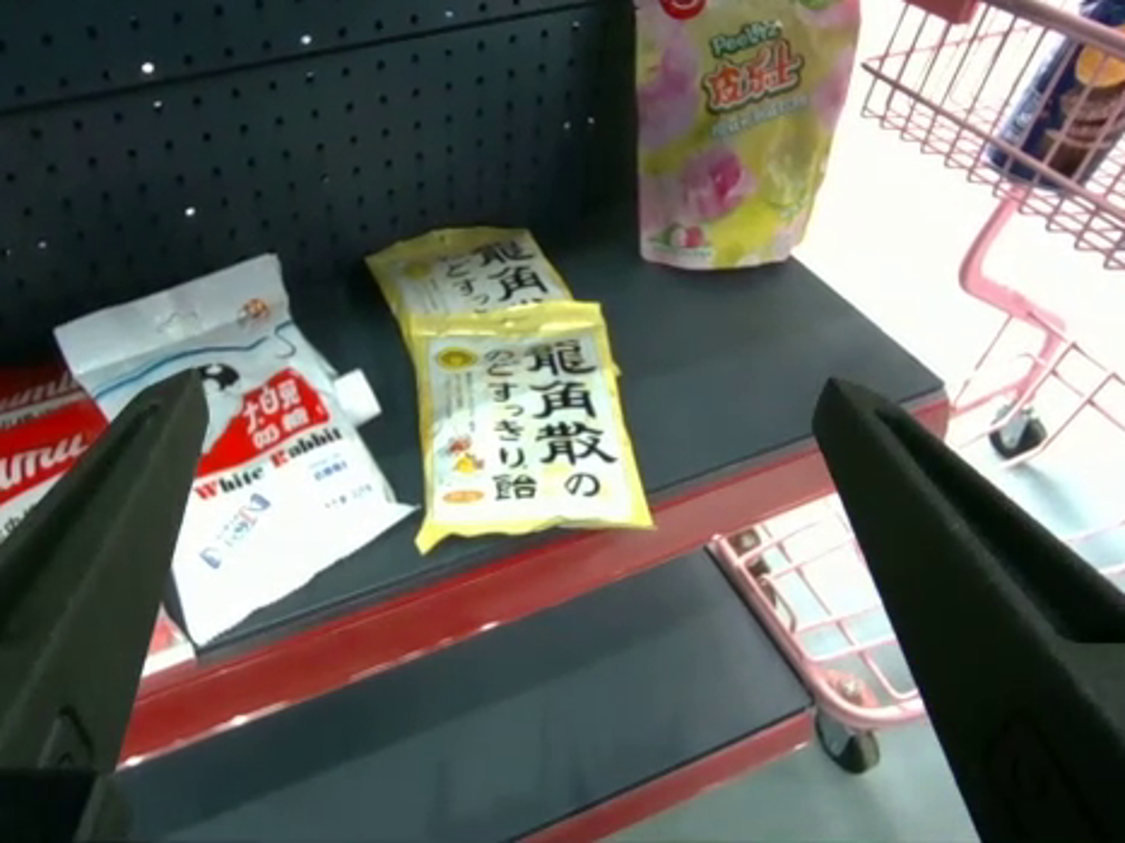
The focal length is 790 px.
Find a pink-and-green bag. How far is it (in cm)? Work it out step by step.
Location: (735, 111)
Edges: (639, 130), (832, 130)
Span in pixels = 832 - 639 = 193 px
Actual span ≈ 14.5 cm
Distance = focal length · actual span / span in pixels = 790 · 14.5 / 193 = 59.4 cm
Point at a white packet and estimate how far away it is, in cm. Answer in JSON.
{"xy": [254, 449], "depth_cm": 44.6}
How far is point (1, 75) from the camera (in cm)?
44.1
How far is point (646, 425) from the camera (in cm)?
50.7
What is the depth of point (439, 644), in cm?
45.5
